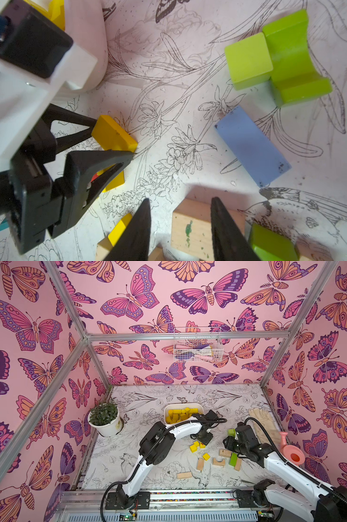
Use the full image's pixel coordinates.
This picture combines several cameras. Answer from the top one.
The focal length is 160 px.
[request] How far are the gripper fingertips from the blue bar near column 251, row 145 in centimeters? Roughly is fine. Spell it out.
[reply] Seven centimetres
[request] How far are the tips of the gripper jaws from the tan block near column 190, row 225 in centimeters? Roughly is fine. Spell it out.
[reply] Five centimetres
